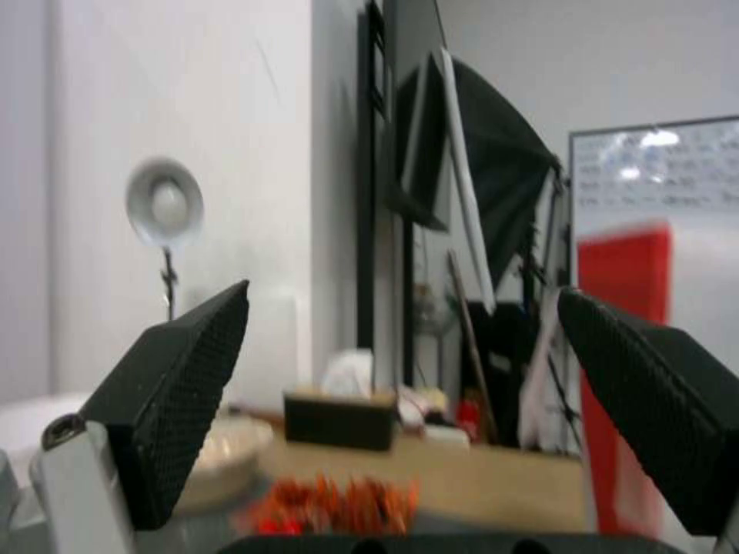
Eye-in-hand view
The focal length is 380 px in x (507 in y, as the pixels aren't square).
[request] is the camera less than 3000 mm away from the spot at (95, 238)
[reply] Yes
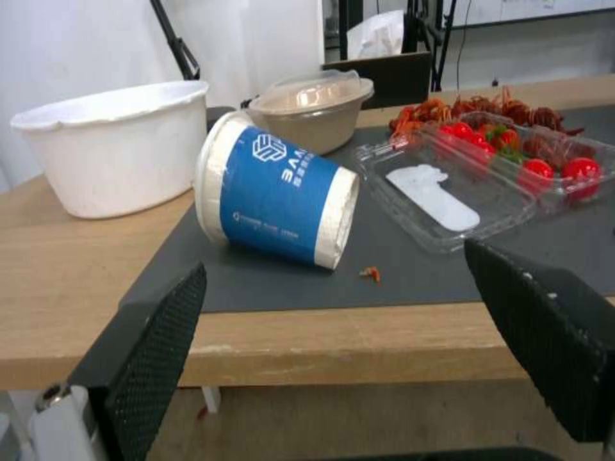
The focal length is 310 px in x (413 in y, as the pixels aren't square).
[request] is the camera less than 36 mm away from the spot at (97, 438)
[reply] No
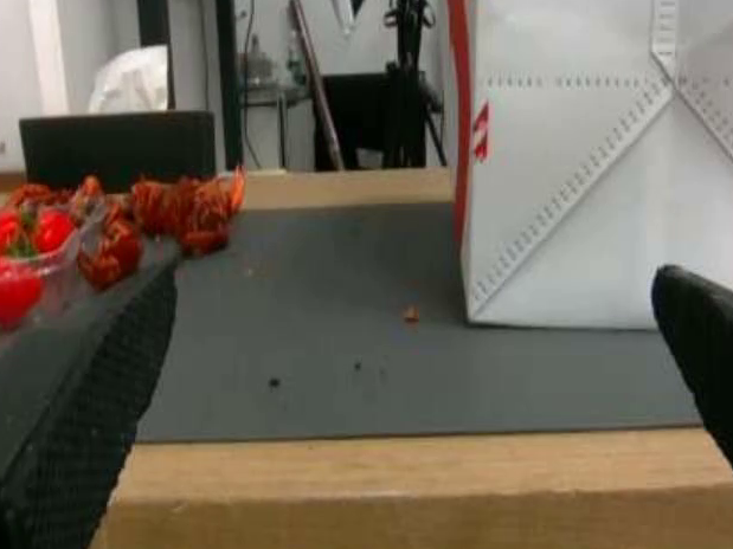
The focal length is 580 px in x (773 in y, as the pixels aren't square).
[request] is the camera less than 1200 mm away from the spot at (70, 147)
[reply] Yes
